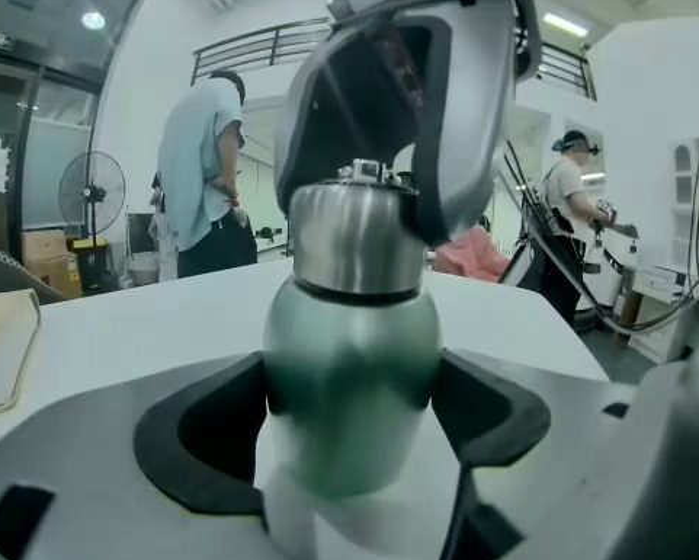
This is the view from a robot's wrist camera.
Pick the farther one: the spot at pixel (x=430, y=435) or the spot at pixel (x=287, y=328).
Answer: The spot at pixel (x=430, y=435)
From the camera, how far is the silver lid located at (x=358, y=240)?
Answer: 6.8 cm
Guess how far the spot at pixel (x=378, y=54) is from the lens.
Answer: 7.2 cm
